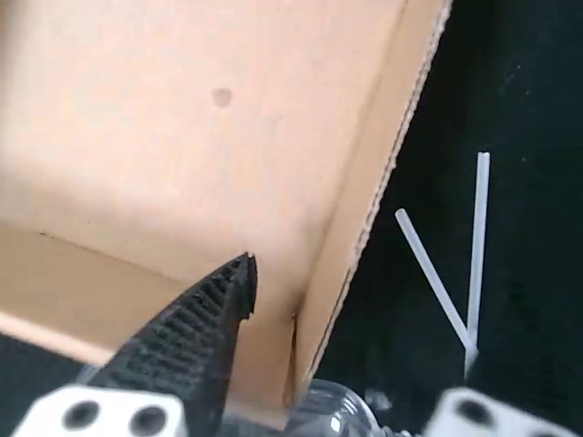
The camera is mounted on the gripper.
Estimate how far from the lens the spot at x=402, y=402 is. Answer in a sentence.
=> From the lens, the spot at x=402, y=402 is about 152 millimeters away.
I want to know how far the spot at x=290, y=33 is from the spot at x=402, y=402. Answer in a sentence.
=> Measured in 3D, the distance from the spot at x=290, y=33 to the spot at x=402, y=402 is 138 millimeters.
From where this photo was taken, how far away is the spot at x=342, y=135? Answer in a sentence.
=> Relative to the camera, the spot at x=342, y=135 sits at a depth of 143 millimeters.
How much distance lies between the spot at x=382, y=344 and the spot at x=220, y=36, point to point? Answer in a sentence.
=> The vector from the spot at x=382, y=344 to the spot at x=220, y=36 has a length of 123 millimeters.
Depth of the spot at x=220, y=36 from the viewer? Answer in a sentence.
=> The estimated depth of the spot at x=220, y=36 from the camera is 144 millimeters.
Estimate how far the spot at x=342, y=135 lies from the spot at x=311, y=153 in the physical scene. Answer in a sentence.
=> Measured in 3D, the distance from the spot at x=311, y=153 to the spot at x=342, y=135 is 12 millimeters.
